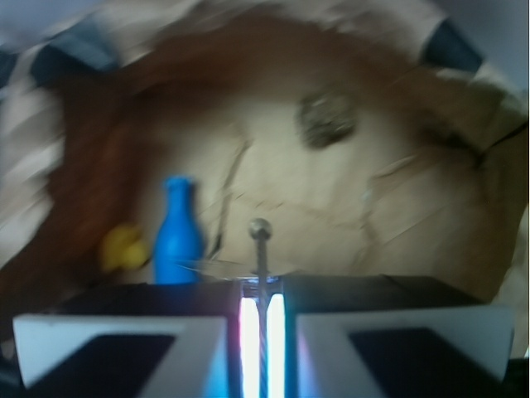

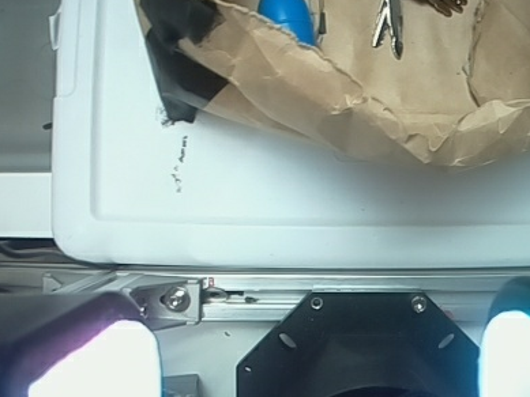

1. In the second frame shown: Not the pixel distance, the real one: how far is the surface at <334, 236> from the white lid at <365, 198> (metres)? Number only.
0.031
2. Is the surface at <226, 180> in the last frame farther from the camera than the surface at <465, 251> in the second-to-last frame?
Yes
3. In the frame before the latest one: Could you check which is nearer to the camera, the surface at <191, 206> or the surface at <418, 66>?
surface at <418, 66>
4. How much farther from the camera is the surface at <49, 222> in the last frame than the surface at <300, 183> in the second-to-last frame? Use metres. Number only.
0.103
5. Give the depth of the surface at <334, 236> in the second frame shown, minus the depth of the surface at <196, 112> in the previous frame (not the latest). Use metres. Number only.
0.075
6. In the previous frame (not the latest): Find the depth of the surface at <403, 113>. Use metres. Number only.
0.180
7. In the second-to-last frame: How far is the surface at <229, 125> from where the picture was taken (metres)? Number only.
0.197
